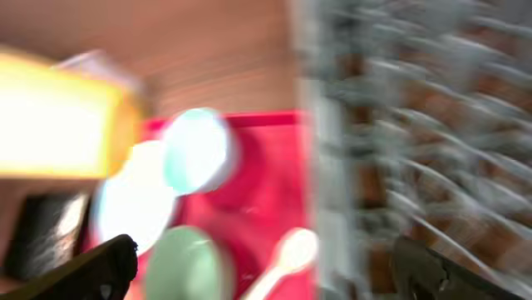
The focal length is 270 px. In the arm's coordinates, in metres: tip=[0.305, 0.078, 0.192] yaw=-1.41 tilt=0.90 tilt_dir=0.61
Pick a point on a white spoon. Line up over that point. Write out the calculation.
White spoon: pixel (296, 250)
Where the gripper would land: (353, 249)
Offset right in the picture ~ -0.067 m
Offset up in the picture ~ 0.000 m
Picture right, in the arm's axes = (cos(yaw), sin(yaw)) = (cos(-1.41), sin(-1.41)) = (0.160, -0.987)
Picture up, in the arm's axes = (-sin(yaw), cos(yaw)) = (0.987, 0.160)
Move = offset right * picture right + offset up * picture up = -0.067 * (0.160, -0.987) + 0.000 * (0.987, 0.160) = (-0.011, 0.066) m
Target = tip + move = (0.305, 0.078) + (-0.011, 0.066) = (0.294, 0.144) m
Distance to move = sqrt((-0.011)**2 + 0.066**2) = 0.067 m
Already lined up (within 0.02 m)? 0.067 >= 0.02, so no
